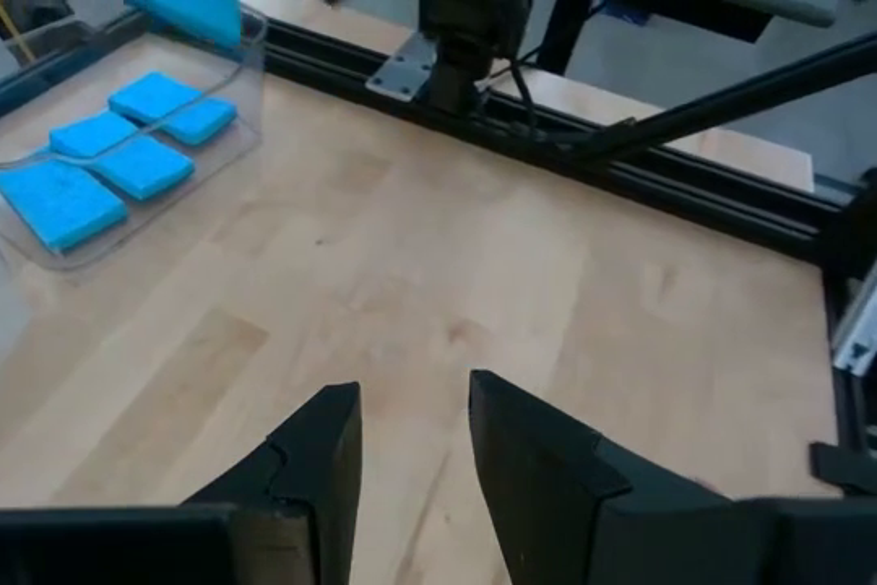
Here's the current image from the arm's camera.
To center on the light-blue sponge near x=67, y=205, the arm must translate left.
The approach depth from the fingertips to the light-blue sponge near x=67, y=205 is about 30 centimetres.
